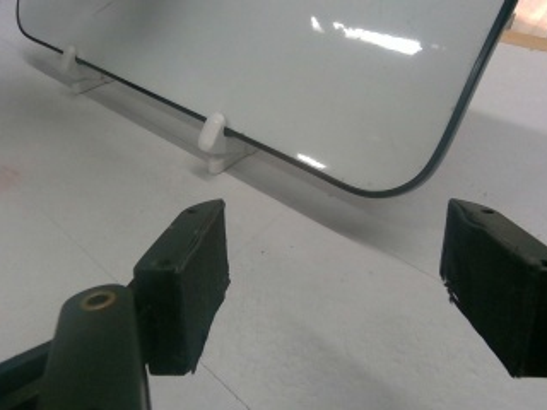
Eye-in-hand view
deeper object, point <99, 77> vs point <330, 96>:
point <99, 77>
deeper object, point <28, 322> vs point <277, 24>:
point <277, 24>
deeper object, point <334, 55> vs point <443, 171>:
point <443, 171>
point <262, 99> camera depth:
203 mm
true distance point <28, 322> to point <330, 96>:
171 mm
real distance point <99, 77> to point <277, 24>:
189 mm
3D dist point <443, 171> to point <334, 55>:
100 mm
